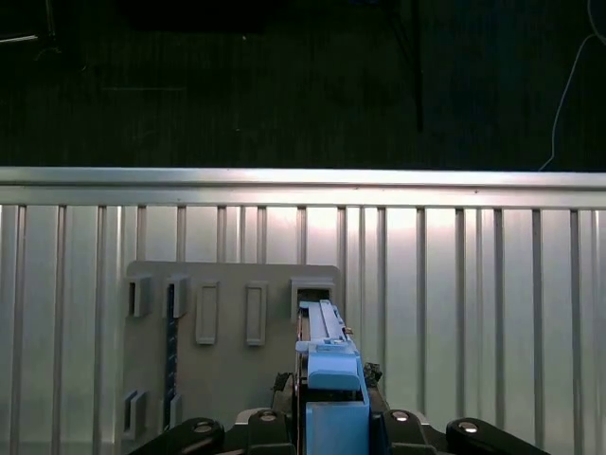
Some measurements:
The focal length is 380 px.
I need the actual distance from the table at (472, 302) to the spot at (412, 137), not the on-screen one. Report lengths in centimeters. Number only. Answer: 92.3
Length of the straight line joining the spot at (179, 439) and the fixture at (228, 379)? Report lengths in centimeters. Number only. Answer: 27.3
which one is more distant the spot at (412, 137) or the fixture at (228, 379) Answer: spot at (412, 137)
Is the spot at (562, 45) in front of the table at (472, 302), as seen from the camera? Answer: No.
distance camera the spot at (179, 439)
Report lengths in centimeters. Number only. Answer: 10.0
